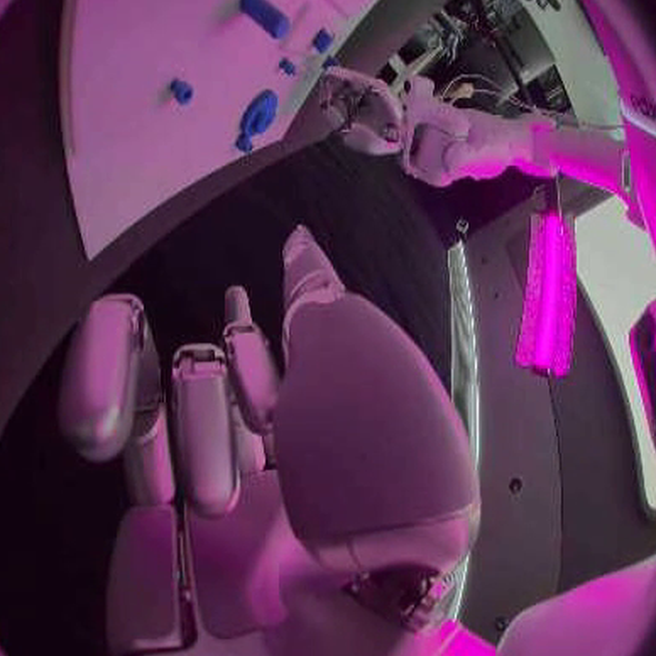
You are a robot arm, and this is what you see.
- how far away is the point at (213, 169) from the camera in this shot
(in centimeters) Number only.
= 27.3
- Find the distance between the point at (291, 119) and the camera. (in centimeters) Number only.
= 37.3
- Out of the point at (242, 124) and the point at (193, 136), which one is the farther away?
= point at (242, 124)
- When you look at this picture and think about how far things are from the camera, which would you say is nearer, the point at (109, 196) or the point at (185, 153)?
= point at (109, 196)
- Work out how far the point at (276, 103) is from the camera's viewpoint. (in centimeters) Number only.
= 25.0
- How far is it from the point at (185, 153) over to the point at (276, 103)? (in centimeters) Number only.
= 14.2
